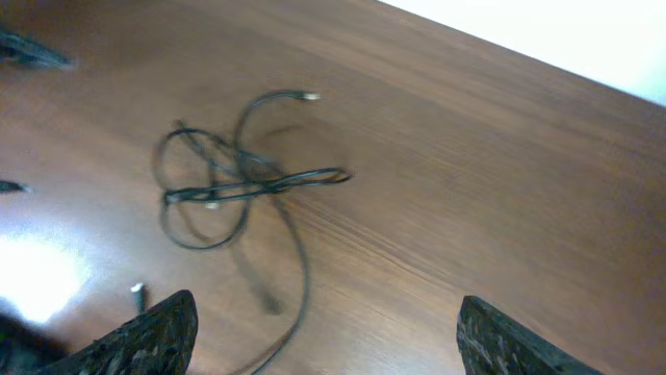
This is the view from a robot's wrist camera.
Q: What's the range from the camera to pixel <16, 201>?
A: 0.533 m
Q: Does pixel <302, 267> lie farther from the camera than pixel <56, 30>? (yes/no)
A: no
Q: How far away from the viewer does pixel <598, 210> sit?
A: 0.514 m
Q: How far is pixel <362, 200> from me, looking through this camera?
A: 0.524 m
Q: Range to pixel <324, 271>?
A: 0.499 m
Q: how far away is pixel <387, 144> from the camera in this shot
A: 0.545 m
